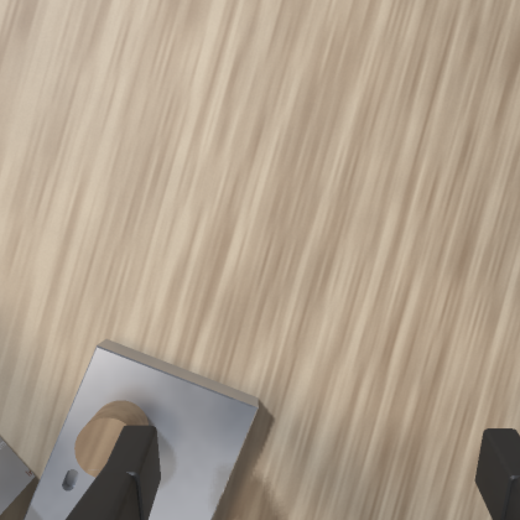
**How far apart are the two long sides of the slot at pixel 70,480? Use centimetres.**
0.4

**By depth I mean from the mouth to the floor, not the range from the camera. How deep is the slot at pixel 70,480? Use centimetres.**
0.4

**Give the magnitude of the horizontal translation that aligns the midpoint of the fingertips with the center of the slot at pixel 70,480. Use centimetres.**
8.3

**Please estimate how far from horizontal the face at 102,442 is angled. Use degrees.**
0

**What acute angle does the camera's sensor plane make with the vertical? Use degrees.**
88

